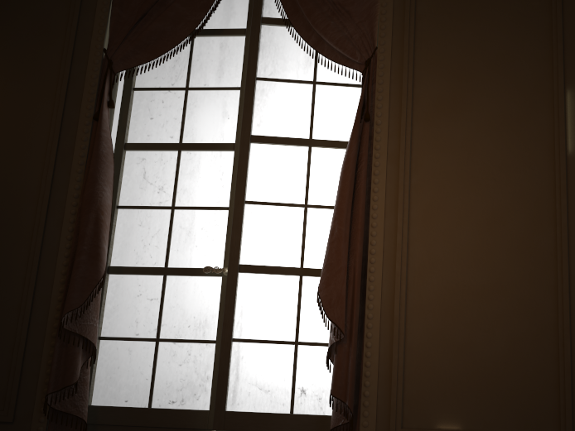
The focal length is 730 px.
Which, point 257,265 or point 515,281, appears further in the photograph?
point 257,265

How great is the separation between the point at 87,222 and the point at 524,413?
6.38 ft

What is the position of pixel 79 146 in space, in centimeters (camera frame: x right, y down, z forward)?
(-94, -31, 349)

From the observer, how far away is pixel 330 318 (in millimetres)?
2950

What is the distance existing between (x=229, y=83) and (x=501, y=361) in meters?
1.93

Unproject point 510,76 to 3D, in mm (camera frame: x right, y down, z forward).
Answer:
(919, -576, 2962)

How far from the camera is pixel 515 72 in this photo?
9.69 ft

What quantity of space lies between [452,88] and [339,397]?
1374 mm

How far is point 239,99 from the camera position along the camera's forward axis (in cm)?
367

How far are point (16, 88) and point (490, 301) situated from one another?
235cm

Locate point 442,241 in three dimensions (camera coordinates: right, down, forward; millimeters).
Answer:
(628, 107, 2927)

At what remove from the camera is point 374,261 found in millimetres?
3033

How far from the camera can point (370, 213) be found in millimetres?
3103

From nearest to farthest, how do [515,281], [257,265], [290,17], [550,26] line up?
[515,281]
[550,26]
[257,265]
[290,17]

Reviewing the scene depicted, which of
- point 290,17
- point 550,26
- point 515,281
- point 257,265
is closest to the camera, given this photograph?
point 515,281

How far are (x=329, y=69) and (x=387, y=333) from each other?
1.37 metres

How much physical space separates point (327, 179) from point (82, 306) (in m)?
1.20

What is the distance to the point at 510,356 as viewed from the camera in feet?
8.72

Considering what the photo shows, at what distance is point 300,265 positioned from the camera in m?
3.33

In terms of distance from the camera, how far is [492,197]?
2.87m

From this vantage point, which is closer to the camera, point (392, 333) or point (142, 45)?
point (392, 333)

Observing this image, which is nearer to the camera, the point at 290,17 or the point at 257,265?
the point at 257,265

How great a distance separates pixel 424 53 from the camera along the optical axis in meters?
3.21
